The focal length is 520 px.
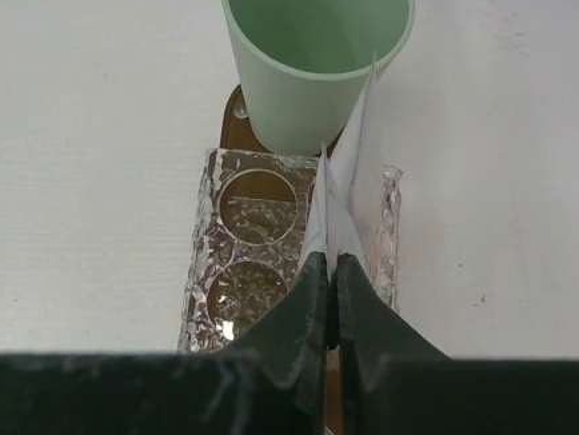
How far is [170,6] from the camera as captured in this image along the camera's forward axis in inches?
15.67

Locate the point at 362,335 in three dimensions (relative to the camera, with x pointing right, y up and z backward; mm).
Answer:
(12, -20, -87)

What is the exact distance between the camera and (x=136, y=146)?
366 mm

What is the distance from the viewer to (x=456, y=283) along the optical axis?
35.7 cm

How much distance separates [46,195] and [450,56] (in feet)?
1.035

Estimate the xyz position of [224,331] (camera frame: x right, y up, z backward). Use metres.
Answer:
(-0.028, -0.051, -0.235)

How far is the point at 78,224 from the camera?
1.142 ft

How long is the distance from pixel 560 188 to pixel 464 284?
0.115m

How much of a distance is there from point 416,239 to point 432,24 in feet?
0.605

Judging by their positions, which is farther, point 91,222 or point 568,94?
point 568,94

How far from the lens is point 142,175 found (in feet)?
1.182

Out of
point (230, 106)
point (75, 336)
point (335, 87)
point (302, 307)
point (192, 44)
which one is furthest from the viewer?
point (192, 44)

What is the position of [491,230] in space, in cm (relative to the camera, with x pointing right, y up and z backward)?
(14.9, -0.9, -37.0)

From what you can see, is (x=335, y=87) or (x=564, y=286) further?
(x=564, y=286)

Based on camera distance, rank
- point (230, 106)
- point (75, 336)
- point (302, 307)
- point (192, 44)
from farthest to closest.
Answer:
point (192, 44) > point (230, 106) > point (75, 336) > point (302, 307)

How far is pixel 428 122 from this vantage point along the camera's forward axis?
39.0 centimetres

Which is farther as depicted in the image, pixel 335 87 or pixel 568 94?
pixel 568 94

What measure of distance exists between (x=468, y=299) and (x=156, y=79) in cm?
27.2

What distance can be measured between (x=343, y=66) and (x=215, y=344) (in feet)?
0.609

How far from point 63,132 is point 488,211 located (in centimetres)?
30.5

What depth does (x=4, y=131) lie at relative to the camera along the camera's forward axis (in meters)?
0.362

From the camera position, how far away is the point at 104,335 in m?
0.331

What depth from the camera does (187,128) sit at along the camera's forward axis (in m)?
0.372
